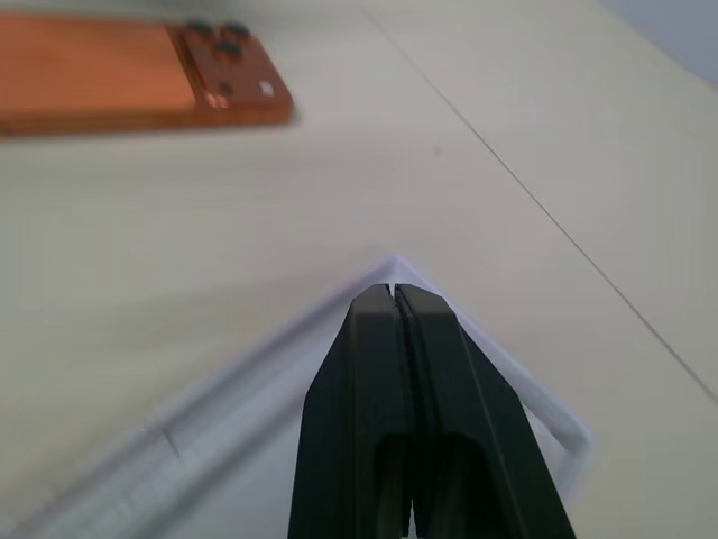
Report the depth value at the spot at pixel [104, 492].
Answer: 11.0 cm
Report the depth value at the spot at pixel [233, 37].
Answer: 23.7 cm
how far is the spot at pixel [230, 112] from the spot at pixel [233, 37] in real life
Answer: 6.0 cm
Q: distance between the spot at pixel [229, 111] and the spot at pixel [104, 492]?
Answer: 16.2 cm
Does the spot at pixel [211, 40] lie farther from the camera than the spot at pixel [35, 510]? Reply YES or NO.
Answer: YES
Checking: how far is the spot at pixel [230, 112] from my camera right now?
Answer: 20.8 cm
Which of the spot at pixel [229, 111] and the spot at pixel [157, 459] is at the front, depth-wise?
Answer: the spot at pixel [157, 459]
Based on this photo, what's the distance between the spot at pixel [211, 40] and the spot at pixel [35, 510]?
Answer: 21.7 cm
